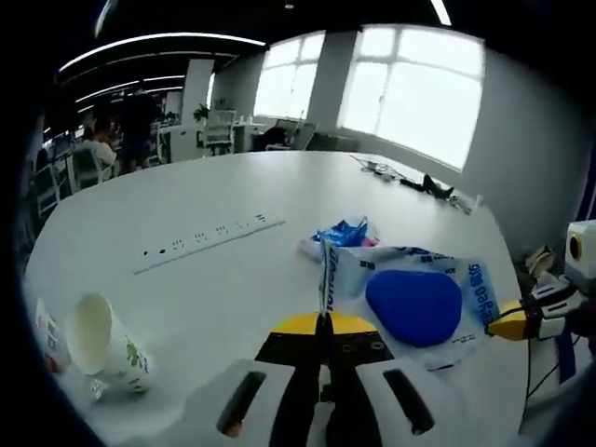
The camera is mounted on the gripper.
Between the white table at (233,186) and the socket strip at (204,237), which is nearer the lens? Tell me briefly. Answer: The socket strip.
Between point (167,173) and point (458,182), which is nearer the lens? Tell me briefly. Answer: Point (167,173).
Between point (388,281) and point (295,254), which is nearer the lens? Tell me briefly. Answer: Point (388,281).
Between point (289,208) and point (253,263), which is nearer the lens? Tell me briefly. Answer: Point (253,263).
Estimate how far from the lens point (237,319) is. Tell me briefly. Answer: 0.186m or so.
How far from the socket strip at (204,237) is the white table at (233,186)? Tell me briefly. Answer: My estimate is 0.233m.
